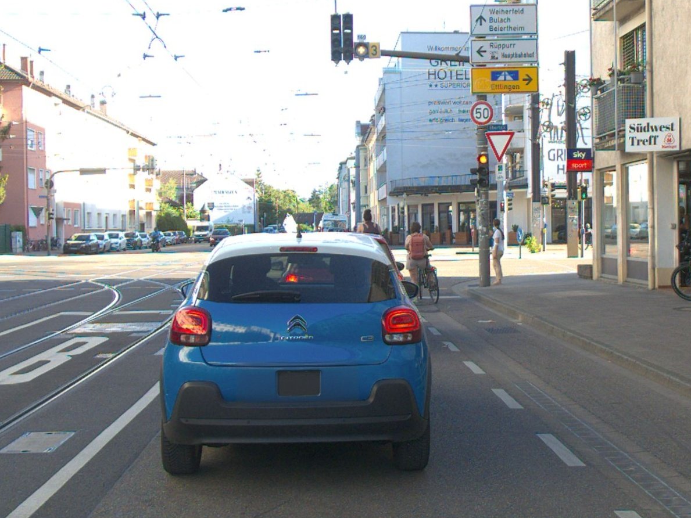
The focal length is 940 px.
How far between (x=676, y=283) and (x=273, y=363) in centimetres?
1199

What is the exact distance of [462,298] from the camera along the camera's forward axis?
2093 centimetres

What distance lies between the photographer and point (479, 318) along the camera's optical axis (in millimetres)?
16236

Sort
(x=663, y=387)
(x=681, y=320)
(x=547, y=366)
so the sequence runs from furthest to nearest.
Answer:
(x=681, y=320)
(x=547, y=366)
(x=663, y=387)

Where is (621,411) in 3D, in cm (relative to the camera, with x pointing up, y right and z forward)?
(-123, 234, 787)

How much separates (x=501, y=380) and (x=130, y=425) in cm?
395

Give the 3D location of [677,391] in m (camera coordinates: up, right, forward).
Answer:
(-1.18, 3.10, 8.63)

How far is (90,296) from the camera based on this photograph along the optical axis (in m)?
21.8

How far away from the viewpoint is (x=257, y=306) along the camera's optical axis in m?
5.68

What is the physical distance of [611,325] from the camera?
1301cm

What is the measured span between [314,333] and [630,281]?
16.4 m

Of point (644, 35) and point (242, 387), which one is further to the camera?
point (644, 35)

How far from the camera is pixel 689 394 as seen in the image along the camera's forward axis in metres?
8.41

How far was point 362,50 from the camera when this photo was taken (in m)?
22.8

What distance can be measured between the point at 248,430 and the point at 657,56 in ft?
50.4

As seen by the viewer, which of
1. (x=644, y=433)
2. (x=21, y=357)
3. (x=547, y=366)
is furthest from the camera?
(x=21, y=357)

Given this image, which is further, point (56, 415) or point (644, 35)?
point (644, 35)

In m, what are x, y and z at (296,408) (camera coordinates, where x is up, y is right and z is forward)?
(-0.82, -0.28, 5.48)

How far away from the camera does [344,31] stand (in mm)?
22793

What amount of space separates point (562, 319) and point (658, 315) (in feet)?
4.68

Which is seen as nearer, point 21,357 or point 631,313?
point 21,357

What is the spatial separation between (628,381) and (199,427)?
16.9 feet

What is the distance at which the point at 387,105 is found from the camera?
2900 inches
